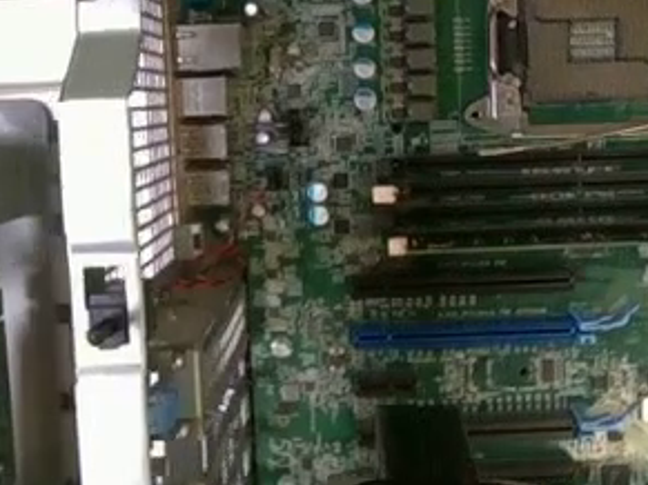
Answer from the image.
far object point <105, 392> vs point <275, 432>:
point <275, 432>
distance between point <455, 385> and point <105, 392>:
18.8 centimetres
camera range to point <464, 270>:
35.8 centimetres
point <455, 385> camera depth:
36.6 centimetres
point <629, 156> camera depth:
34.5 centimetres
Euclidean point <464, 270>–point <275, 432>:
10.3 centimetres
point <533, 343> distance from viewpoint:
36.2 centimetres
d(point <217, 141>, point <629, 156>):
16.3 centimetres
